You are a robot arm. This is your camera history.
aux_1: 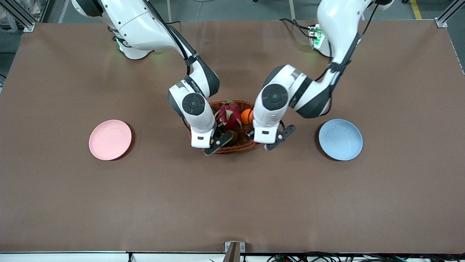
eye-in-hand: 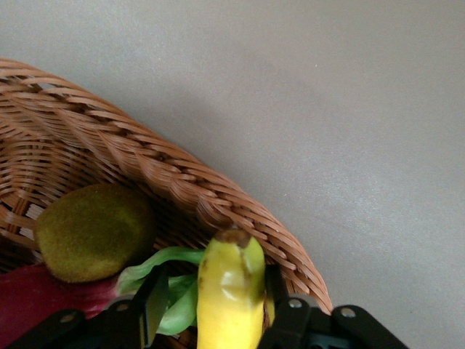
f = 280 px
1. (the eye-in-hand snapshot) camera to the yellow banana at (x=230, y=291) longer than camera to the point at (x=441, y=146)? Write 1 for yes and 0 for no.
0
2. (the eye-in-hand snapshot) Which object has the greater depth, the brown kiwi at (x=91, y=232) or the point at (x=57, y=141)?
the point at (x=57, y=141)
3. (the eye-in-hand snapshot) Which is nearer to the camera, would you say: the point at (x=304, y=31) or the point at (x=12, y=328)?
the point at (x=12, y=328)
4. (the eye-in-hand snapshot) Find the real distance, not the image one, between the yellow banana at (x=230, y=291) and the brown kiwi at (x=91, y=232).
8.7 centimeters
